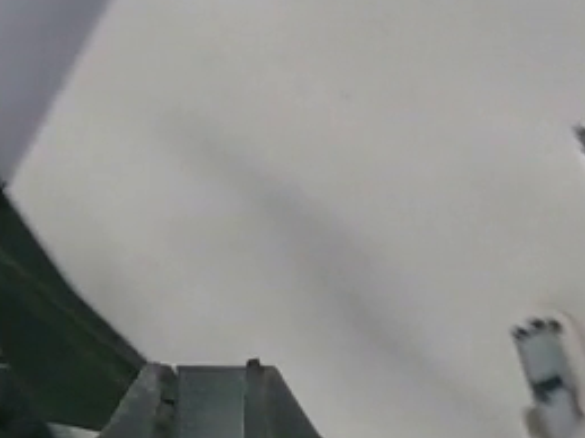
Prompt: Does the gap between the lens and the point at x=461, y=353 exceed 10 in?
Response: Yes

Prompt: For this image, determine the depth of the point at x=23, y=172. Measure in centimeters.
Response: I'd estimate 71 cm.

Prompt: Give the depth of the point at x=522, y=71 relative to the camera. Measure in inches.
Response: It's 17 in away.

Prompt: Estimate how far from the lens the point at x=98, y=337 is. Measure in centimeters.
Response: Maybe 21 cm.

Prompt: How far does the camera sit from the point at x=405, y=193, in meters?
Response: Approximately 0.45 m.

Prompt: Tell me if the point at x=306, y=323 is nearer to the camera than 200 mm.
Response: No

